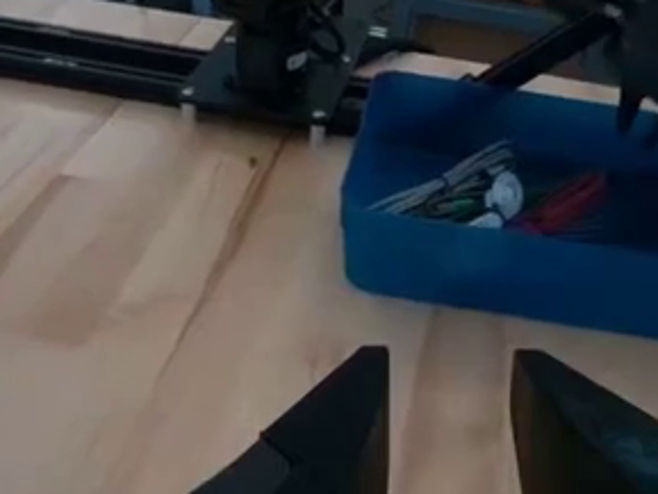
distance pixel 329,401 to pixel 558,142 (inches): 20.4
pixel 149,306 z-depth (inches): 17.4
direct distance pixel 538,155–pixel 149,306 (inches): 12.5
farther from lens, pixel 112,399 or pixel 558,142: pixel 558,142
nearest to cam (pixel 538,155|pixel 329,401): pixel 329,401
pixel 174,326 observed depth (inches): 17.0
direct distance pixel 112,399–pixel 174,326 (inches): 2.3
